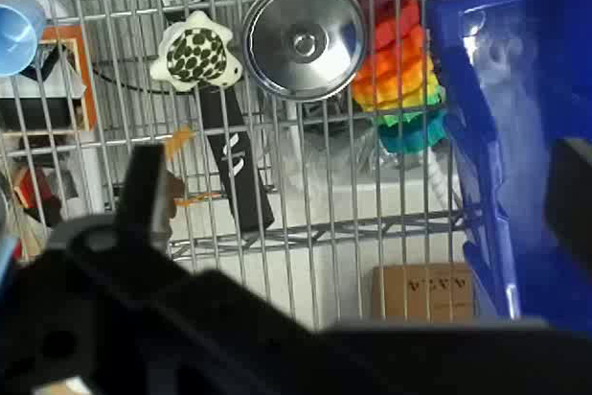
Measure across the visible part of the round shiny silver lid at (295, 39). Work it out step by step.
True span ≈ 9.3 cm
Edges: (242, 39), (366, 39)
Span in the image = 366 - 242 = 124 px
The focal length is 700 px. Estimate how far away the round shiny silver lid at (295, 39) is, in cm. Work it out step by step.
Depth = focal length * true span / span in the image = 700 * 9.3 / 124 = 52.5 cm
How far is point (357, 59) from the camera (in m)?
0.531
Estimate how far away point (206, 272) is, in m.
0.098
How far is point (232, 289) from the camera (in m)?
0.094
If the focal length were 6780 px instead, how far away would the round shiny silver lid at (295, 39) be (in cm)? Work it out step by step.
Depth = focal length * true span / span in the image = 6780 * 9.3 / 124 = 508.5 cm
